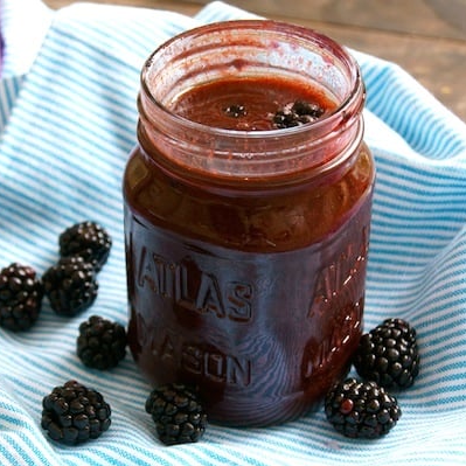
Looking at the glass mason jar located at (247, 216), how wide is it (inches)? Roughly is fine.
About 3 inches
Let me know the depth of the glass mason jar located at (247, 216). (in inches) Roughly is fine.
About 20 inches
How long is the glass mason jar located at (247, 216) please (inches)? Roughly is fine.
About 5 inches
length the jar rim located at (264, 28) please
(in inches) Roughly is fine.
About 3 inches
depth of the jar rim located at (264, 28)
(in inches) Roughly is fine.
About 21 inches
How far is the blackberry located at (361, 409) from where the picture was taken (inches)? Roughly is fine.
About 21 inches
